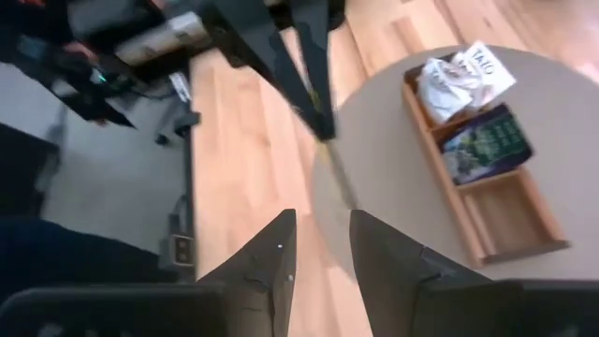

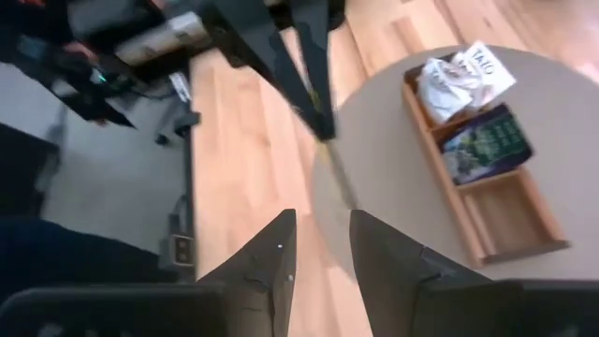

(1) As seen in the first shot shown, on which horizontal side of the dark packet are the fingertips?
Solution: Left
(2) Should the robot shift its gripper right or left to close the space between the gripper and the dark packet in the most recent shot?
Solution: Right
